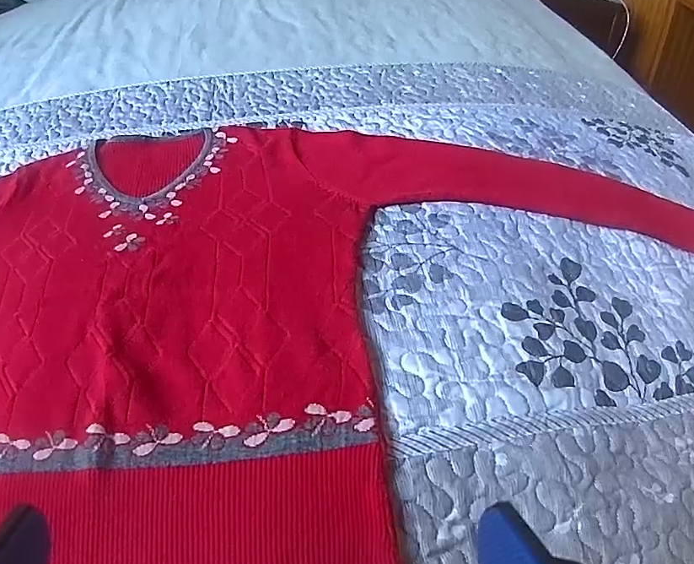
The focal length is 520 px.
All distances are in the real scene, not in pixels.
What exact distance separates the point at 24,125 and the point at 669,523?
920 millimetres

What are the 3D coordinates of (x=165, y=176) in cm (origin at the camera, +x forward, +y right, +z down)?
(57.0, -20.5, -12.7)

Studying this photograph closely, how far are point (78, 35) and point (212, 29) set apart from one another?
1.013 feet

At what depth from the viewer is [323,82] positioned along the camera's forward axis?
2.454 feet

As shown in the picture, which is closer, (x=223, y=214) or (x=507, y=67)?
(x=223, y=214)

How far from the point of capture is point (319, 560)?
279 mm

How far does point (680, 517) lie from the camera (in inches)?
11.91

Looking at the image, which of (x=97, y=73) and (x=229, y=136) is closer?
(x=229, y=136)

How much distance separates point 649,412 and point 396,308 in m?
0.233

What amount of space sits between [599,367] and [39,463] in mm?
440

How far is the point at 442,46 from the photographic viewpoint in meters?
0.870

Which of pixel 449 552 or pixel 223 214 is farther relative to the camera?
pixel 223 214

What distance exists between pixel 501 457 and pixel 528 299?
154 millimetres

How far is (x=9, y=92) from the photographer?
75.9 cm

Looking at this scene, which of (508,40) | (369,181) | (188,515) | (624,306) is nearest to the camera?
(188,515)

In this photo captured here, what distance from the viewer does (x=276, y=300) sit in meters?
0.426

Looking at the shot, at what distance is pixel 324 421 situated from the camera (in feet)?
1.123

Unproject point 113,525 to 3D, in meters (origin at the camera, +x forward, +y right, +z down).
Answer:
(0.278, -0.146, 0.152)

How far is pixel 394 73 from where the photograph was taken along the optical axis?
770 mm

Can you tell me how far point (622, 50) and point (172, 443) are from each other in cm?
226.4

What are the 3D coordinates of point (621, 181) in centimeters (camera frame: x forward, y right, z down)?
(58.2, 34.6, -13.6)

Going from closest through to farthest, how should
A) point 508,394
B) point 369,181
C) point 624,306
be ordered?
point 508,394, point 624,306, point 369,181

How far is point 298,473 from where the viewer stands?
316 millimetres
